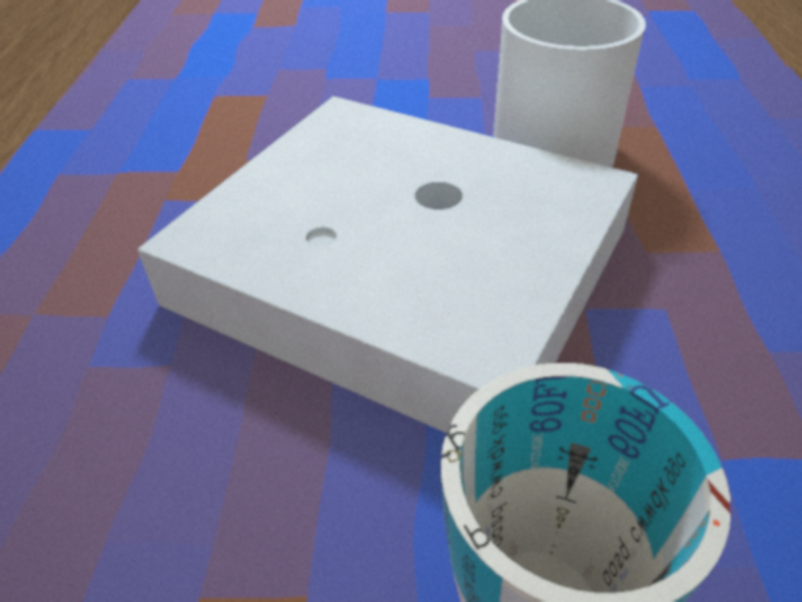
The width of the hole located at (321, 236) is 1.6 cm.
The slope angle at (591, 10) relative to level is 90 deg.
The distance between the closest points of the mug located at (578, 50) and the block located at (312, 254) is 2.2 cm.
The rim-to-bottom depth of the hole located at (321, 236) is 0.4 cm.
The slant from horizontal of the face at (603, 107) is 90 deg.
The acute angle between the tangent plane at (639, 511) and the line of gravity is 7 deg.
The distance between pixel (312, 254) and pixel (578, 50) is 19.4 cm.
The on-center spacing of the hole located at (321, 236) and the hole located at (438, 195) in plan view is 7.2 cm.
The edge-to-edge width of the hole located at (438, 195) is 2.7 cm.
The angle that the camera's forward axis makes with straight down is 46 deg.
